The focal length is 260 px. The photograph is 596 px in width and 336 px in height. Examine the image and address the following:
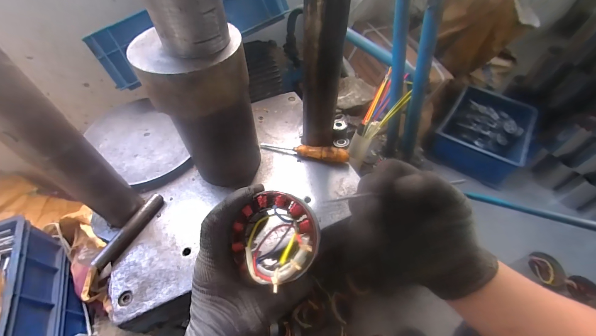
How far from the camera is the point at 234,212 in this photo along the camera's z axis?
24.8cm

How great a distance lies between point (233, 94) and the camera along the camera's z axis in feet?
1.218

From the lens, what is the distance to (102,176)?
1.277 ft

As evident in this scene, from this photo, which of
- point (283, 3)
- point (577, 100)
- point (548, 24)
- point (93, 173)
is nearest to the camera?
point (93, 173)

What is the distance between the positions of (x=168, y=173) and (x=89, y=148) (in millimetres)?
154

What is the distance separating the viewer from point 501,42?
88.2cm

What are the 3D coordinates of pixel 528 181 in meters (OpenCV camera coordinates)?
(0.916, 0.053, 1.031)

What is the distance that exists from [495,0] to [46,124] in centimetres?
103.7

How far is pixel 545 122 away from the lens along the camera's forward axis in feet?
3.194

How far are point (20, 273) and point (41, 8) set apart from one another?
0.643m

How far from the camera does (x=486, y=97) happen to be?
3.579 ft

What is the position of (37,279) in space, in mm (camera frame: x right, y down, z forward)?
(-629, 268, 627)

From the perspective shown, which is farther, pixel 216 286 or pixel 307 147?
pixel 307 147

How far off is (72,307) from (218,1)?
2.839 feet

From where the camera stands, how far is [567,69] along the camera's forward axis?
3.181ft

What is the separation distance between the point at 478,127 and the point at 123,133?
121.9cm

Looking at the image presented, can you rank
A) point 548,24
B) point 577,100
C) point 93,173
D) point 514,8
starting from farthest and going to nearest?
point 548,24, point 577,100, point 514,8, point 93,173

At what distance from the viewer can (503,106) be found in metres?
1.072

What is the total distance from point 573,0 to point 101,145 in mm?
2502

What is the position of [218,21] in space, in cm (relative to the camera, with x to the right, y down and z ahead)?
(-9.9, -18.2, 32.3)

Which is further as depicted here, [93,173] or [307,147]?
[307,147]

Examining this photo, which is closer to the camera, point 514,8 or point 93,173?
point 93,173

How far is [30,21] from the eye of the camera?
657 mm
